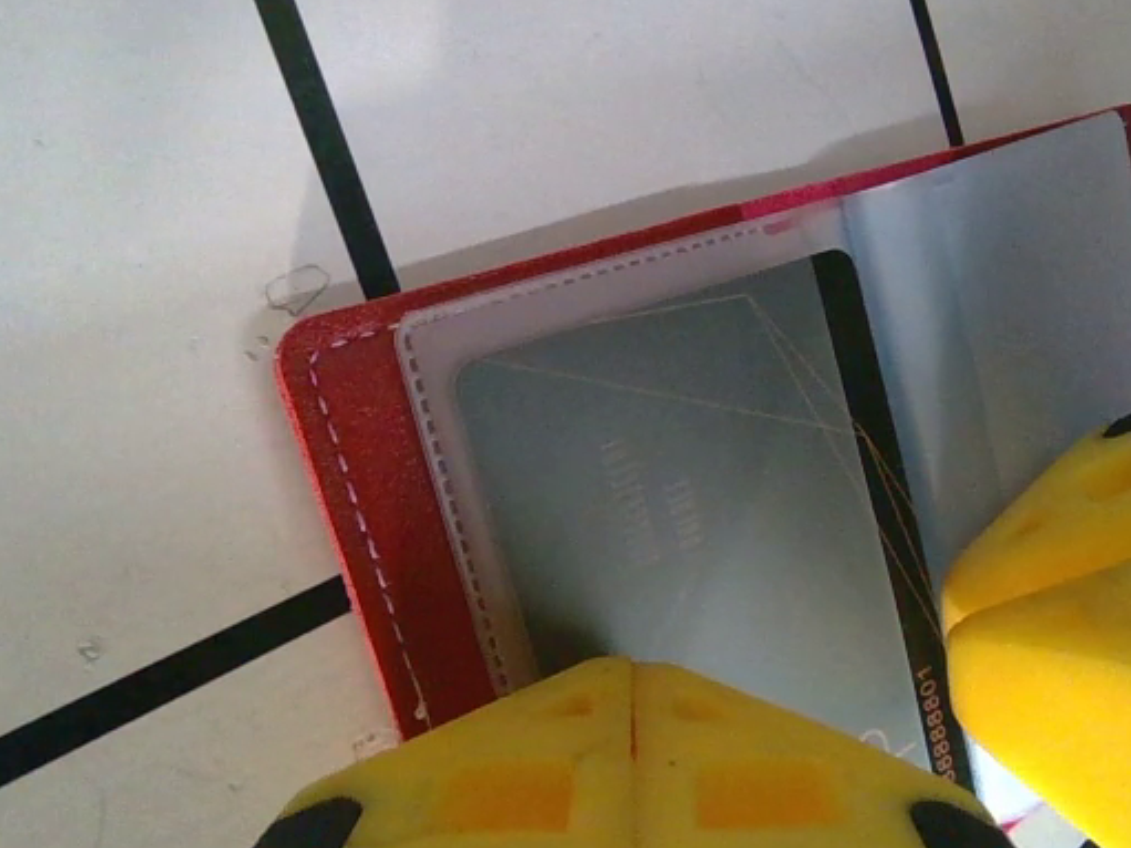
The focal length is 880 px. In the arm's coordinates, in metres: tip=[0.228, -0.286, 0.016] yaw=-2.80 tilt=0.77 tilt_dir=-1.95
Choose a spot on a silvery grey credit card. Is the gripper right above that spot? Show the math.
Silvery grey credit card: pixel (689, 463)
Where the gripper would land: (581, 691)
Offset right in the image ≈ 0.009 m
Offset up in the image ≈ 0.026 m
Image right, in the arm's axes = (cos(yaw), sin(yaw)) = (cos(-2.80), sin(-2.80)) = (-0.942, -0.335)
Image up, in the arm's axes = (-sin(yaw), cos(yaw)) = (0.335, -0.942)
Move = offset right × image right + offset up × image up = 0.009 × (-0.942, -0.335) + 0.026 × (0.335, -0.942) = (0.000, -0.028) m
Target = tip + move = (0.228, -0.286) + (0.000, -0.028) = (0.228, -0.314) m
Distance to move = √(0.000² + (-0.028)²) = 0.028 m
Lined up (within 0.02 m)? 0.028 ≥ 0.02, so no
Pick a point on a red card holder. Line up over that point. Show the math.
Red card holder: pixel (339, 364)
Where the gripper would land: (581, 691)
Offset right in the image ≈ -0.030 m
Offset up in the image ≈ 0.036 m
Image right, in the arm's axes = (cos(yaw), sin(yaw)) = (cos(-2.80), sin(-2.80)) = (-0.942, -0.335)
Image up, in the arm's axes = (-sin(yaw), cos(yaw)) = (0.335, -0.942)
Move = offset right × image right + offset up × image up = -0.030 × (-0.942, -0.335) + 0.036 × (0.335, -0.942) = (0.040, -0.024) m
Target = tip + move = (0.228, -0.286) + (0.040, -0.024) = (0.268, -0.310) m
Distance to move = √(0.040² + (-0.024)²) = 0.047 m
Lined up before the move (within 0.02 m)? 0.047 ≥ 0.02, so no
